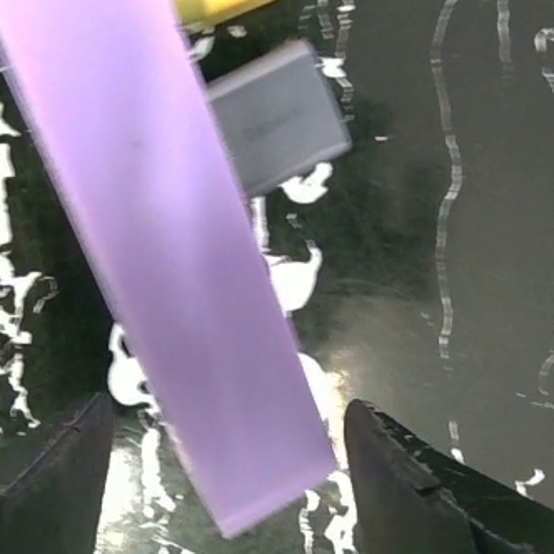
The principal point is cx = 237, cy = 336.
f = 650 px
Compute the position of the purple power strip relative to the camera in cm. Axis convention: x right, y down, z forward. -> (-2.8, -5.6, 11.2)
